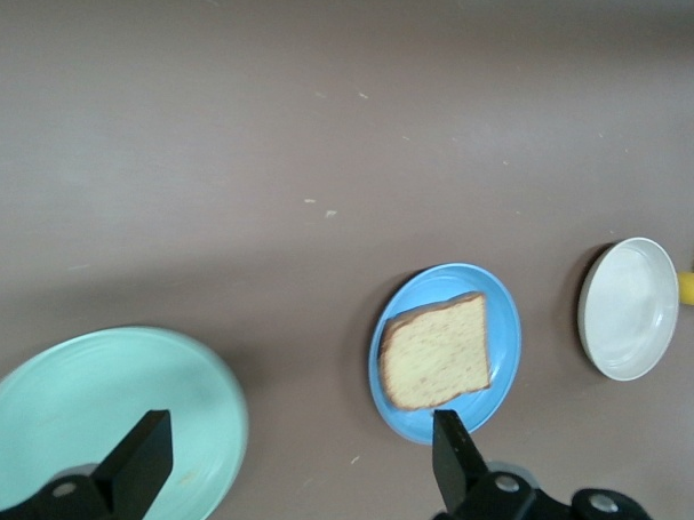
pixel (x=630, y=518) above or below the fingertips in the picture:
Below
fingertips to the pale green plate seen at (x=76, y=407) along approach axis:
17.8 centimetres
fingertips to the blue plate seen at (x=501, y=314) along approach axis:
33.9 centimetres
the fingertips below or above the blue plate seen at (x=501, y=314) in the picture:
Below
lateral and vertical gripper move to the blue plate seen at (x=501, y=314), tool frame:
Right by 20.4 centimetres; down by 4.0 centimetres
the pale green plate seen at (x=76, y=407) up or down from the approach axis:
Down
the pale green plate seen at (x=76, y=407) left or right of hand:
Left
